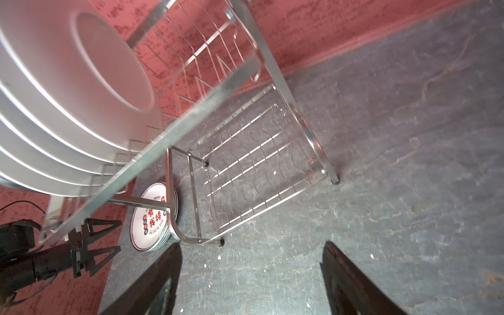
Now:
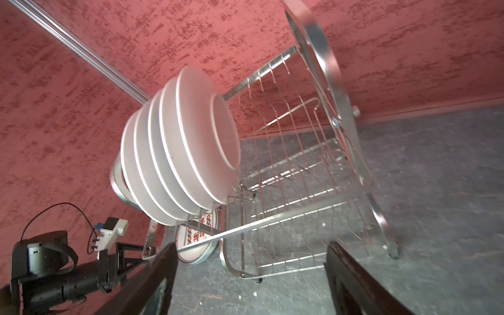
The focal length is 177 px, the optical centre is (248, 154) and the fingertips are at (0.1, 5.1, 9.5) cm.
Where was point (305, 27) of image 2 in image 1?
out of view
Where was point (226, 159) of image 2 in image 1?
[118, 95]
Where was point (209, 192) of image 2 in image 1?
[94, 133]
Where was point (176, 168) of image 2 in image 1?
[18, 98]
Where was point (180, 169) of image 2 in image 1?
[31, 99]
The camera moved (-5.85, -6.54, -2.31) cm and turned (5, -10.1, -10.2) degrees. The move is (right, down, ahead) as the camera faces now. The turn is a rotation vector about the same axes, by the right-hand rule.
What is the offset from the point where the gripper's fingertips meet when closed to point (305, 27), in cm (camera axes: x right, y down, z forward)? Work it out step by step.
Same point in image 1: out of view, so can't triangulate
Estimated depth ≈ 14.6 cm
Right of the camera ≈ 4.7 cm
Down from the camera ≈ -9.8 cm
Offset = (right, down, depth) − fingertips = (4.7, -9.8, 14.6) − (0.1, 5.1, 9.5) = (4.6, -14.9, 5.1) cm
Would closing now pinch that exact spot? no
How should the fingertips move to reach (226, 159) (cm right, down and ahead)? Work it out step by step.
Same point in image 1: (118, 95)
Lens distortion: small
Without the rotation = (118, 95) rotated by (-5, 10.1, 10.2) degrees = (173, 100)
Disparity in y = 100 − 159 = -59 px
Pixels from centre = 100 − 154 = -54 px
Depth = (focal length × move down − pixels from centre × move ahead) / disparity = (177 × (-6.54) − (-54) × (-2.31)) / (-59) = (-1157.58 − 124.74) / (-59) = -1282.32 / (-59) = 21.7 cm
Right of the camera = (x − centre x) × depth / focal length = (226 − 248) × 21.7 / 177 = -2.7 cm
Down from the camera = (y − centre y) × depth / focal length = (159 − 154) × 21.7 / 177 = 0.6 cm
Offset = (right, down, depth) − fingertips = (-2.7, 0.6, 21.7) − (0.1, 5.1, 9.5) = (-2.8, -4.5, 12.2) cm
Would closing now pinch that exact spot? no
